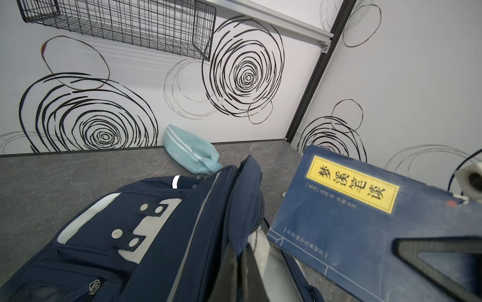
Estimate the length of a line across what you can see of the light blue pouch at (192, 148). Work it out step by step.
True size: about 10.0 cm
Edge pixels: (182, 165), (200, 137)
Size in pixels = sqrt((200 - 182)^2 + (165 - 137)^2) = 33 px
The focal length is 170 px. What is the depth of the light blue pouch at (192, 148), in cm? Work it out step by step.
Depth = focal length * true size / size in pixels = 170 * 10.0 / 33 = 51.5 cm
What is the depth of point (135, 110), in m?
0.526
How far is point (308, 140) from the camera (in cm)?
79.4
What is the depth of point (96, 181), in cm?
42.0
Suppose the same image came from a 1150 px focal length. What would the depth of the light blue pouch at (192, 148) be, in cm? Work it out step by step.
Depth = focal length * true size / size in pixels = 1150 * 10.0 / 33 = 348.5 cm
